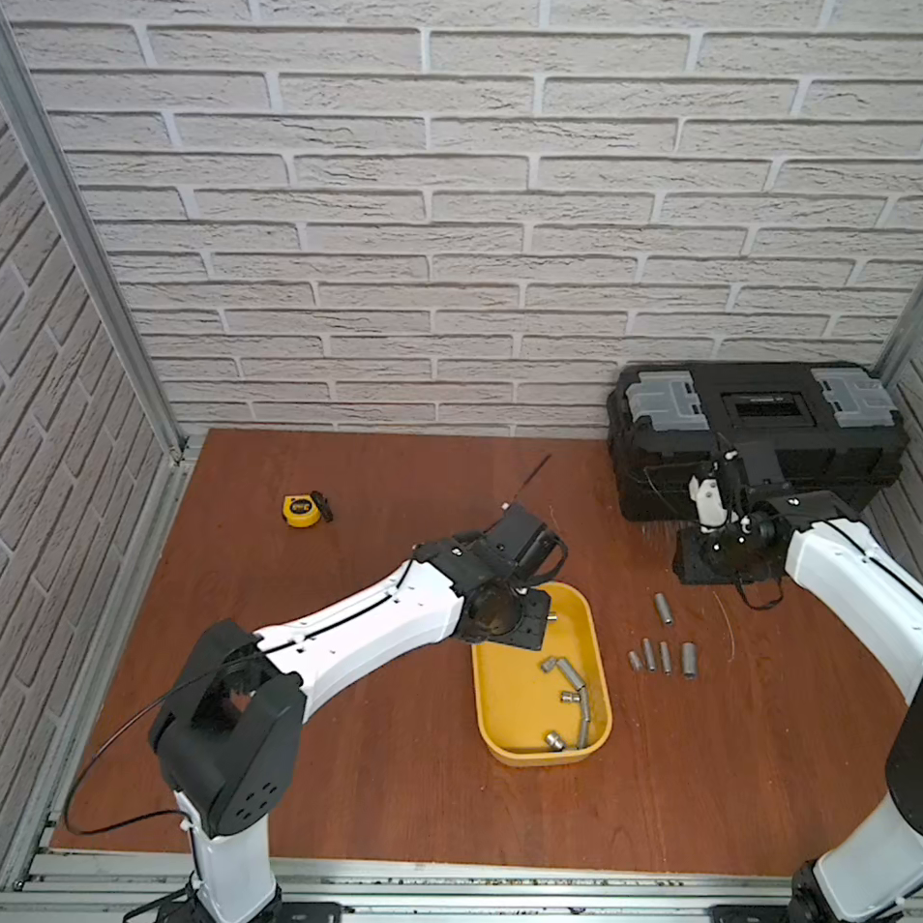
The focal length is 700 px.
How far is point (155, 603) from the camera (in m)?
1.04
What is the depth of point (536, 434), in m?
1.26
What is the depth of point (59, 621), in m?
0.94
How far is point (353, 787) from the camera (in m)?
0.86
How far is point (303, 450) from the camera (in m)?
1.23
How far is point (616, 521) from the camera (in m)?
1.14
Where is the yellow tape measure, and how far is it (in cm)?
(302, 512), 110.3 cm
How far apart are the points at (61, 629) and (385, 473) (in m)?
0.52
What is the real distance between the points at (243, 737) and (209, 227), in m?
0.77
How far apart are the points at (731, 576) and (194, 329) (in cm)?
86.3
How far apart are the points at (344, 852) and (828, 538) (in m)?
0.63
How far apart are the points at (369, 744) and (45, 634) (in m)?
0.44
